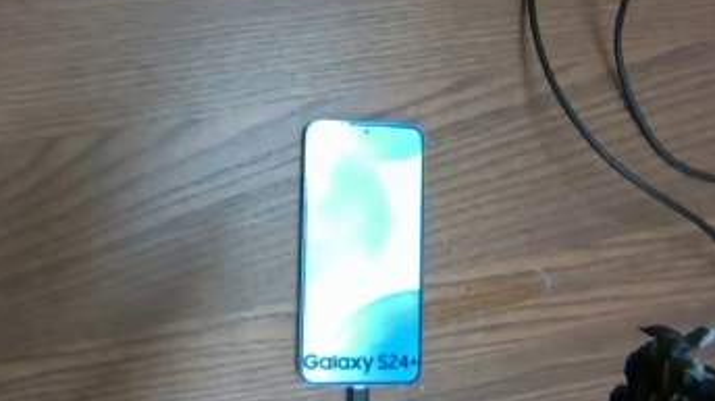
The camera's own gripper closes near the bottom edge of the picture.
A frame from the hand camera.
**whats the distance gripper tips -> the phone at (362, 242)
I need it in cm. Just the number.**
32.4

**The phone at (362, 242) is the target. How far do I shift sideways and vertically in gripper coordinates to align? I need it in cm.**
6.3 right / 16.0 down

